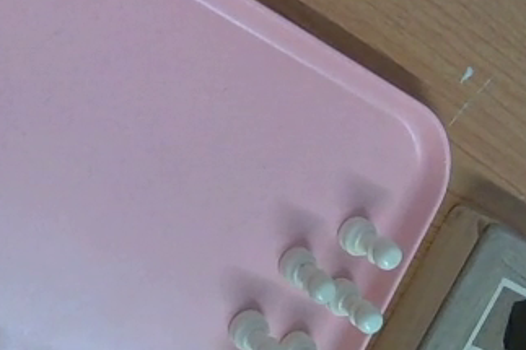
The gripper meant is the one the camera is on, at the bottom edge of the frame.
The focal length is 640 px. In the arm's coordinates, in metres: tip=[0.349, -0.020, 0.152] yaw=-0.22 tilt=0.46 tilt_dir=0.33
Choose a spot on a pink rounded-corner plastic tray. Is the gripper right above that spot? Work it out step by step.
Pink rounded-corner plastic tray: at (87, 153)
Spot straight below the gripper: (56, 137)
Gap right in the image ≈ 0.011 m
Gap up in the image ≈ -0.007 m
Image right, in the arm's axes = (cos(yaw), sin(yaw)) = (cos(-0.22), sin(-0.22)) = (0.976, -0.218)
Image up, in the arm's axes = (-sin(yaw), cos(yaw)) = (0.218, 0.976)
Move = gap right × image right + gap up × image up = 0.011 × (0.976, -0.218) + (-0.007) × (0.218, 0.976) = (0.009, -0.009) m
Target = tip + move = (0.349, -0.020) + (0.009, -0.009) = (0.358, -0.029) m
Length of the move = √(0.009² + (-0.009)²) = 0.013 m
Lined up (within 0.02 m)? 0.013 < 0.02, so yes
